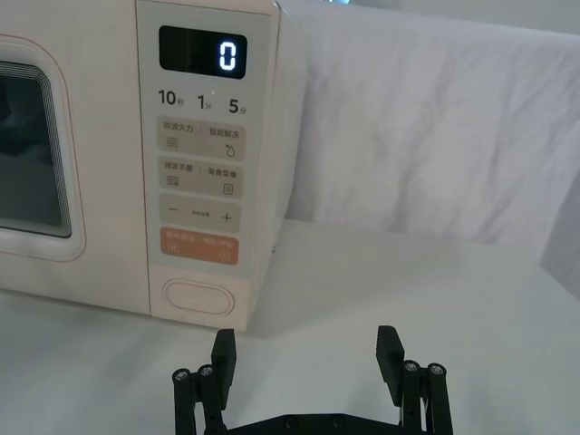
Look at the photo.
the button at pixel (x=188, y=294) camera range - 27.9 centimetres
